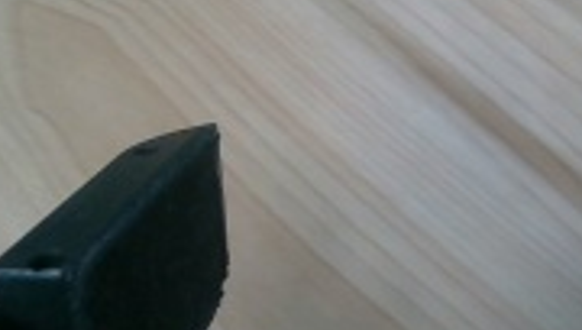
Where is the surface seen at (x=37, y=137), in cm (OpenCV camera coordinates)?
(-5.2, -0.6, 16.2)

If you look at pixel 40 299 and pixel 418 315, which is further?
pixel 418 315

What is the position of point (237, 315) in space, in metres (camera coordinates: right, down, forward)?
(-0.009, 0.027, 0.131)

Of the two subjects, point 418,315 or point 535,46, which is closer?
point 418,315

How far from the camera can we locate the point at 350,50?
0.512ft

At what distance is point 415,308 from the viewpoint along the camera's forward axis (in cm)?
12.4

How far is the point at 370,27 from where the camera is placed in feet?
0.52

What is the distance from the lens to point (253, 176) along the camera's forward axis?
14.5cm

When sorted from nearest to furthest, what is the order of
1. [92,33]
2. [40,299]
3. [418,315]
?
1. [40,299]
2. [418,315]
3. [92,33]

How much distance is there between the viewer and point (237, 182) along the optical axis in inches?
5.72

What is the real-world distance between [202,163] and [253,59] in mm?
77

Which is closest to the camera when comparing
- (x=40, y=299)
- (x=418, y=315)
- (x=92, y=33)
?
(x=40, y=299)

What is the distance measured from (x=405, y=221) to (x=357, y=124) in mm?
25

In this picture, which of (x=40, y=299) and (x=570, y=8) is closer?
(x=40, y=299)

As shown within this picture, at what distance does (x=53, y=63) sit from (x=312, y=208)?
73mm

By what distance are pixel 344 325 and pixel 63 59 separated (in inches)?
3.63

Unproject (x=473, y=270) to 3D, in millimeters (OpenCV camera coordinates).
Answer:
(33, 19, 125)

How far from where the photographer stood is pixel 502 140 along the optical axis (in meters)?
0.14

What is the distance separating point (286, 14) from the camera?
0.17 metres

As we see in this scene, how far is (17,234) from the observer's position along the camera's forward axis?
0.487 ft

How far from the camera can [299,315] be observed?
0.422 feet

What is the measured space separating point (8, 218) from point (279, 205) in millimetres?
54
